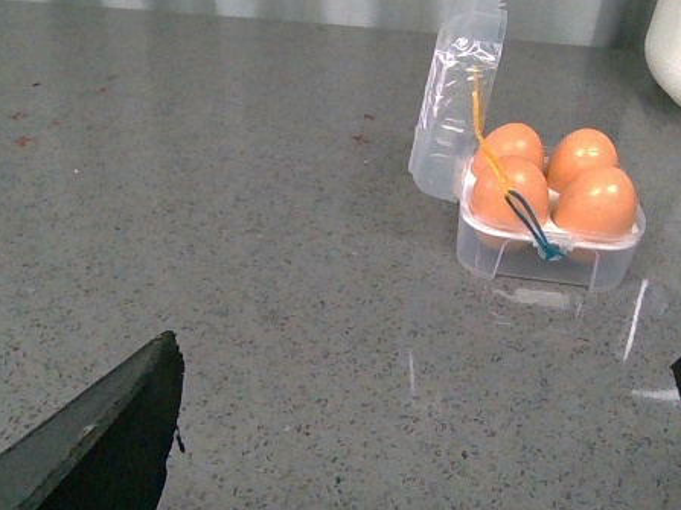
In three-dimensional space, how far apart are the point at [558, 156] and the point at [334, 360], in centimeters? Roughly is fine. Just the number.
18
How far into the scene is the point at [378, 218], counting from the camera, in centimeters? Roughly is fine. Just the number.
38
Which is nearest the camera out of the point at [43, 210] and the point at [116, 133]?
point at [43, 210]
